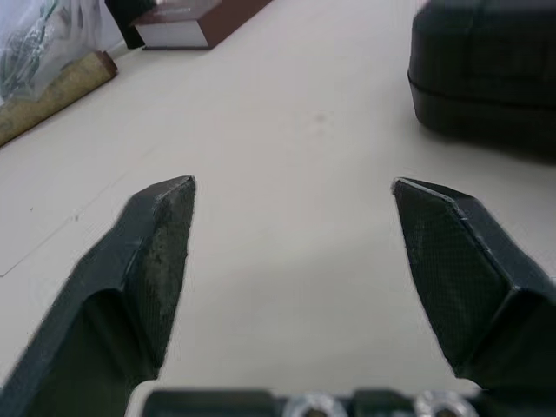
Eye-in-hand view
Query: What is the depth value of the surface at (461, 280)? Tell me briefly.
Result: Looking through the camera, the surface at (461, 280) is about 0.067 m away.
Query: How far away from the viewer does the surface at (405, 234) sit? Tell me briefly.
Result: The distance from the camera to the surface at (405, 234) is 0.094 m.
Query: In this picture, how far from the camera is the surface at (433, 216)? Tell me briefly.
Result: The surface at (433, 216) appears at a camera distance of 0.076 m.
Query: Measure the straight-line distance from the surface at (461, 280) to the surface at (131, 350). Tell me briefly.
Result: The Euclidean distance from the surface at (461, 280) to the surface at (131, 350) measures 0.065 m.
